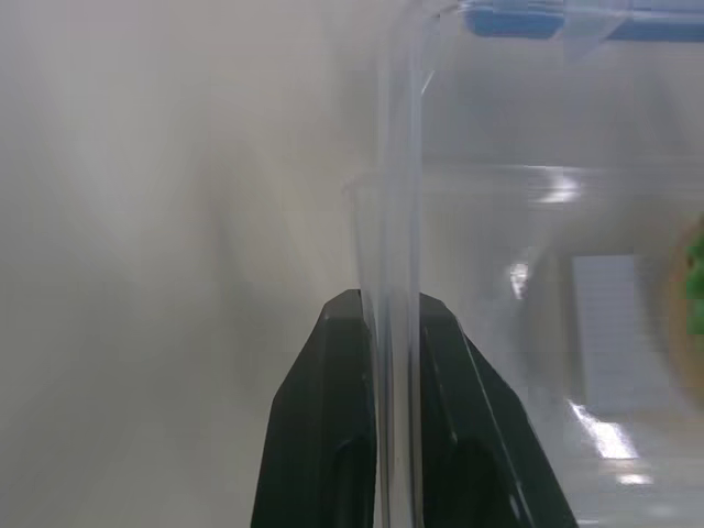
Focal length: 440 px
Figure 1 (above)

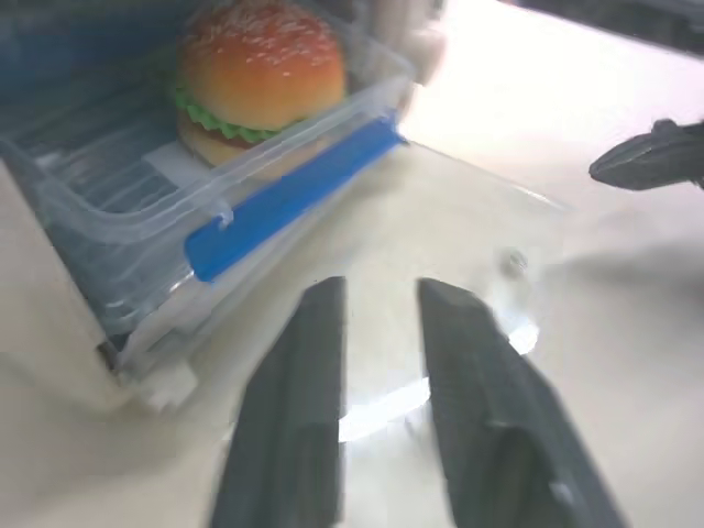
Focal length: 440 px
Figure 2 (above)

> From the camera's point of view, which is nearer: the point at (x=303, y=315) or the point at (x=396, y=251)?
the point at (x=303, y=315)
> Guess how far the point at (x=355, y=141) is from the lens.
21.8 cm
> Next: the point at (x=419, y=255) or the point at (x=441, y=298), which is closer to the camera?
the point at (x=441, y=298)
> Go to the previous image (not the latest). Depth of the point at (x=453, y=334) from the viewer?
7.4 cm
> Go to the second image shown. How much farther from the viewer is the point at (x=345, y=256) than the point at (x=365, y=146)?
4.9 cm
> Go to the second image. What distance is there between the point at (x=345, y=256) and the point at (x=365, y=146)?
7.4 cm
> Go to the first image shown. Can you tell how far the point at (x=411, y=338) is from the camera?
7.3 cm
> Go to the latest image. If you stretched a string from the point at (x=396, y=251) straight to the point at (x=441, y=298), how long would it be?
19.4 cm
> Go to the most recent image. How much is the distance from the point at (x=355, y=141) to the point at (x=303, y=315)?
15.8 cm
